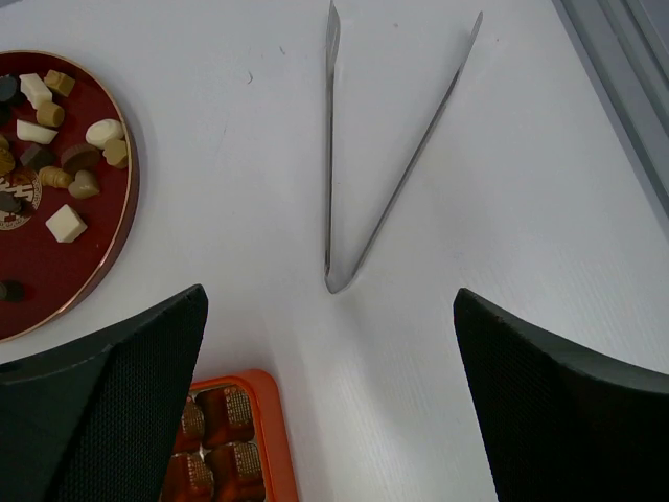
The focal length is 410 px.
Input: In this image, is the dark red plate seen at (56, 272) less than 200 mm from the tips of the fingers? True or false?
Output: False
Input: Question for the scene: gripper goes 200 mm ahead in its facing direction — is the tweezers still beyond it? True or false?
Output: True
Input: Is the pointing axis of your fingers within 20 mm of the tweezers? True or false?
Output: False
